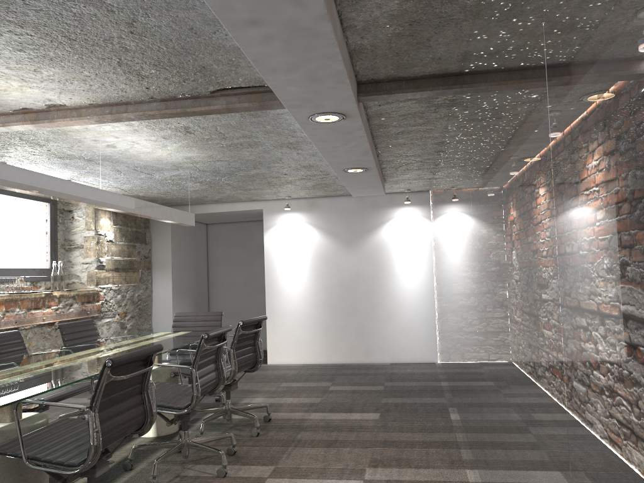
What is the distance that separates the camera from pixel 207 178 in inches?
221

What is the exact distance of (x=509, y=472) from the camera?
186cm

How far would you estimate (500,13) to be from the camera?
1.66 metres

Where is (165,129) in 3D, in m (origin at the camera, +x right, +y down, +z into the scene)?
(-1.05, -0.75, 3.73)

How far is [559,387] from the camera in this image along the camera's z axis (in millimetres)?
1174

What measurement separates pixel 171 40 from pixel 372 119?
5.35 ft

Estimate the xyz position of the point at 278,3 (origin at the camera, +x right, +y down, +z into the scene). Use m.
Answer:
(-0.14, -0.76, 1.78)

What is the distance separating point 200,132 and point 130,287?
12.2 feet

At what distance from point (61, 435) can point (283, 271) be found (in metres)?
4.81

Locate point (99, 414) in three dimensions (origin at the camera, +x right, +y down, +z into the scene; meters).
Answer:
(-0.93, 0.72, 2.33)

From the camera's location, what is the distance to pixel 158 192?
20.9 ft

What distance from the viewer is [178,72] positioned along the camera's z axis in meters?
2.71

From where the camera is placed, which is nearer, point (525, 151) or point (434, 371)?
point (525, 151)

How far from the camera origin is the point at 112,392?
2.42 metres

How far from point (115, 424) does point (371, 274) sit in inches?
194

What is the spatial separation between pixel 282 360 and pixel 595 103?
6655 mm

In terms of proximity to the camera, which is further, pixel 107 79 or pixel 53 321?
pixel 53 321

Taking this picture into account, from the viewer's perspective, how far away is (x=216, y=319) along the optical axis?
16.8ft

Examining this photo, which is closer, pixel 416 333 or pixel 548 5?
pixel 548 5

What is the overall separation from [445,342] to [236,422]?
2037 millimetres

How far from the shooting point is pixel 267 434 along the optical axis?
160 inches

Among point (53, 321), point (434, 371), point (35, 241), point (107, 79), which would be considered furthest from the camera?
point (434, 371)

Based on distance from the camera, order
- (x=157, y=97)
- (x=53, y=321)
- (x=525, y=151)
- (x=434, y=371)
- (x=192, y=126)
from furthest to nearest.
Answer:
(x=434, y=371) → (x=53, y=321) → (x=192, y=126) → (x=157, y=97) → (x=525, y=151)
